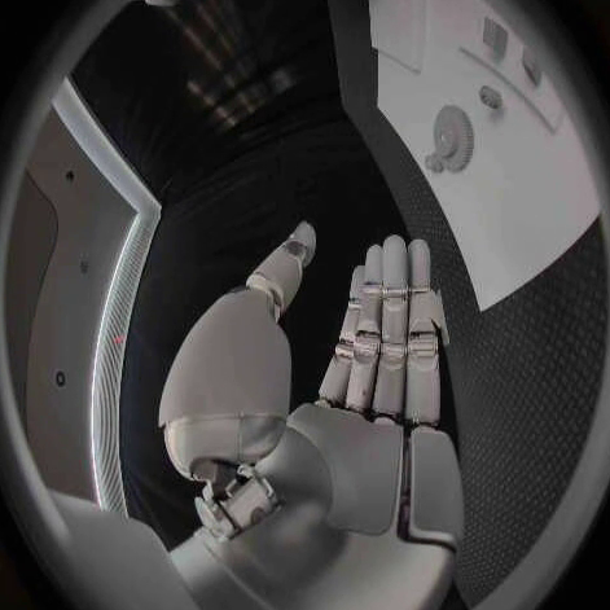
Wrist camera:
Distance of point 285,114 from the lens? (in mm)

1167 millimeters

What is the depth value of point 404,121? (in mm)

202 millimeters

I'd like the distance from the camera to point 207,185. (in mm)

1222 millimeters

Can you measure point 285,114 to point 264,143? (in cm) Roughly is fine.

30 centimeters

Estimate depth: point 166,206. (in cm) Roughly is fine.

132 centimeters

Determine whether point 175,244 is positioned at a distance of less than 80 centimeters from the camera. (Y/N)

N

